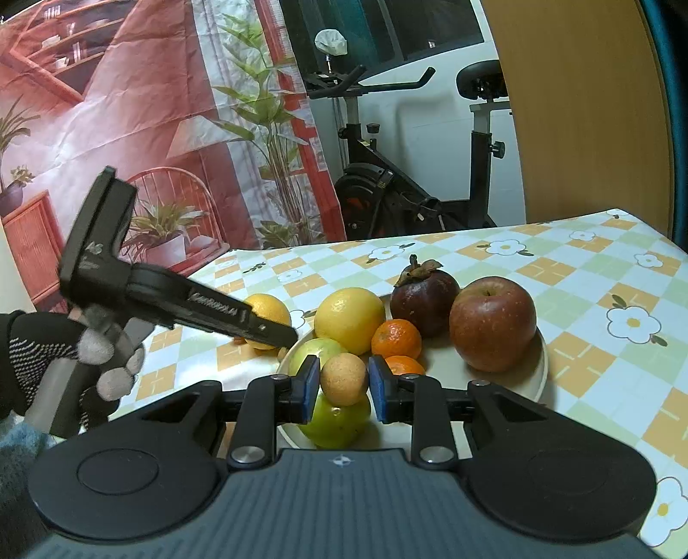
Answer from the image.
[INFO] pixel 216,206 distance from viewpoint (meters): 1.03
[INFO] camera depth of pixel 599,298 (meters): 0.23
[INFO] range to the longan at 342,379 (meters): 0.13
